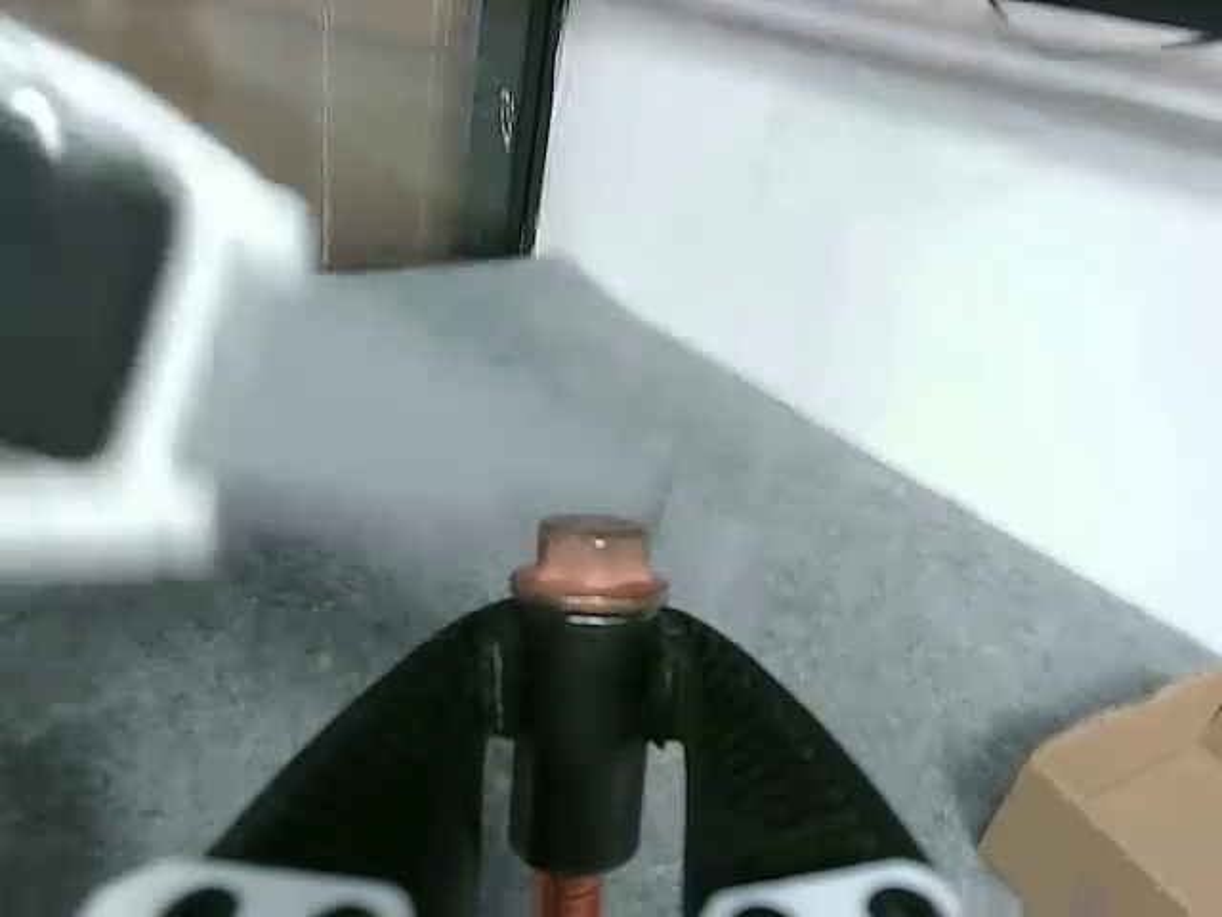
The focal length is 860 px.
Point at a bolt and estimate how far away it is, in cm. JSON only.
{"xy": [589, 560], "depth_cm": 11.8}
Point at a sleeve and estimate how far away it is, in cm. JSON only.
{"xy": [573, 755], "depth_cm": 11.6}
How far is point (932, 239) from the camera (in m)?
0.51
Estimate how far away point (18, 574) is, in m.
0.35
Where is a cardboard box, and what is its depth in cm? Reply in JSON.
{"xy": [1127, 810], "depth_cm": 33.5}
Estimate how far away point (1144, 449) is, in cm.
44.6
